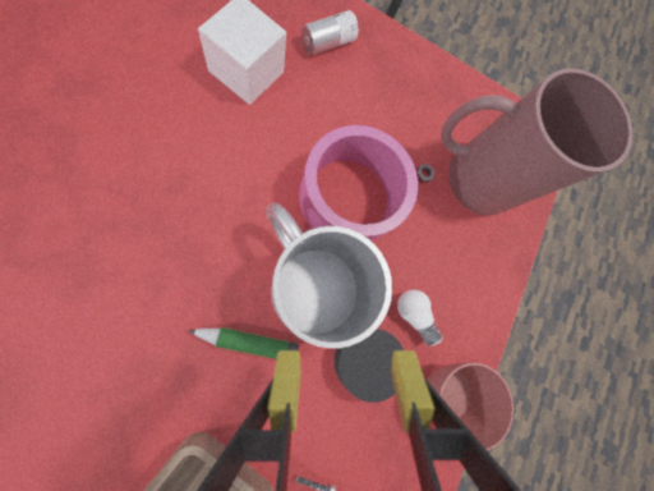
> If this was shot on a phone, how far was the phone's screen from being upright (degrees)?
75
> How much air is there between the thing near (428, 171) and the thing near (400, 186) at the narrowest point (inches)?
1
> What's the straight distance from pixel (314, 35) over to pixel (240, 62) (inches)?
4
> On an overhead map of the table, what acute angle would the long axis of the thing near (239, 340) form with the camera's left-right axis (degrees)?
13
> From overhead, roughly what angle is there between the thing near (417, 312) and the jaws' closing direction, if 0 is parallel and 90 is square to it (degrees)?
60
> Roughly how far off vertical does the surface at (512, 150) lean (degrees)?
0
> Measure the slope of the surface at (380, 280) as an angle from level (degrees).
89
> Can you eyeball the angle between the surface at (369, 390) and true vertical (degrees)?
90
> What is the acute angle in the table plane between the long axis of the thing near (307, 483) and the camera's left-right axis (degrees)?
21
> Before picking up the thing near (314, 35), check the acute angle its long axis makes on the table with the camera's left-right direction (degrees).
29
